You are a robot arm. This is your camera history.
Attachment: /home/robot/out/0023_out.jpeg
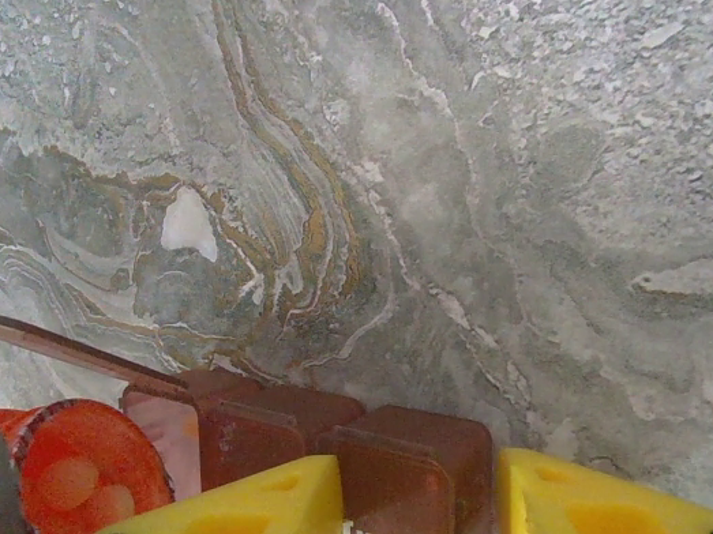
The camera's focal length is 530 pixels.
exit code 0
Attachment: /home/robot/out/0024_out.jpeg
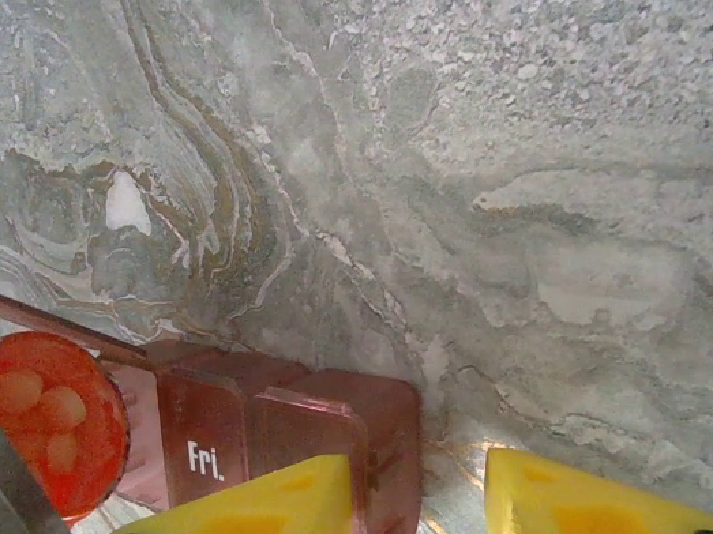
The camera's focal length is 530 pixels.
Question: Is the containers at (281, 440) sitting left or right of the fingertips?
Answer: Left

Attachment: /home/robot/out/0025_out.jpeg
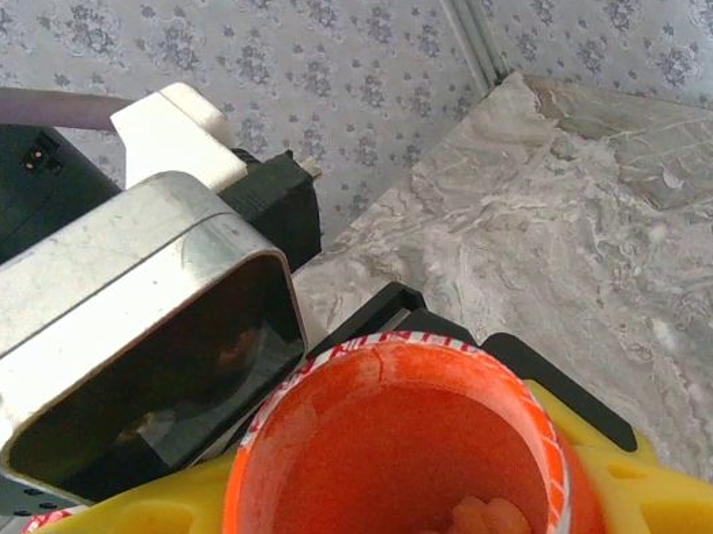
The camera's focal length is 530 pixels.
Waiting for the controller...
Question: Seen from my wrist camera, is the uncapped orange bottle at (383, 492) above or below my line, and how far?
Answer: Down: 0.3 inches

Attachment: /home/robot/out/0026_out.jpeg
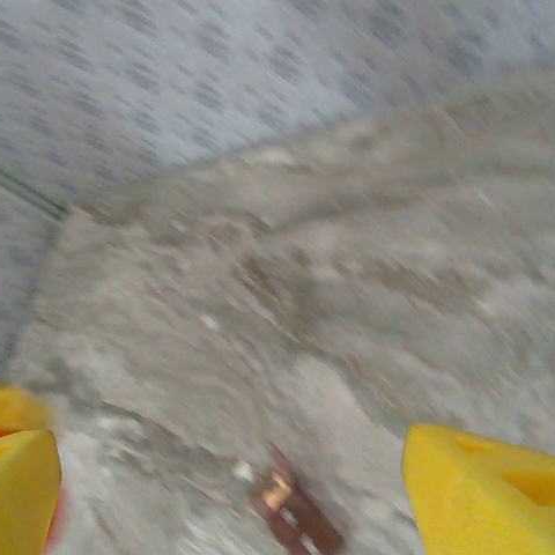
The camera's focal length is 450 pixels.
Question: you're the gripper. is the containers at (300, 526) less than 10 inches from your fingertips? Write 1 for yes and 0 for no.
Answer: 0

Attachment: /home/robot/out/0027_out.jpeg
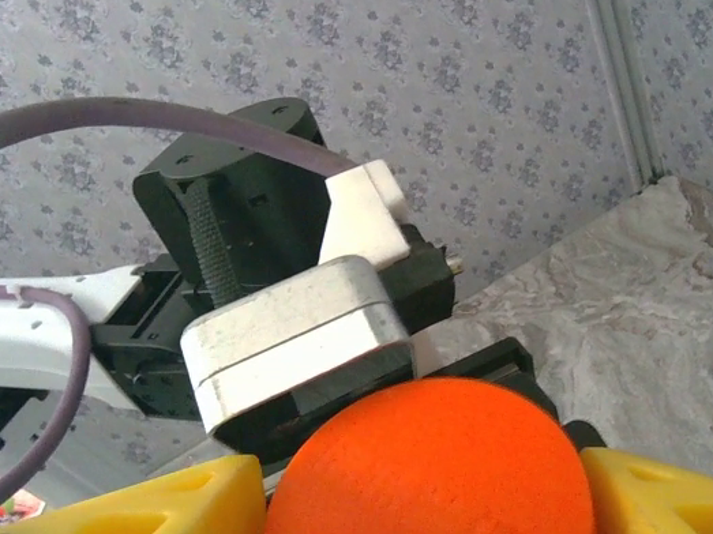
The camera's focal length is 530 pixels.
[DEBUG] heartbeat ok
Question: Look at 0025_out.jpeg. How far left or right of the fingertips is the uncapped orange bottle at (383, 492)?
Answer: Left: 0.3 inches

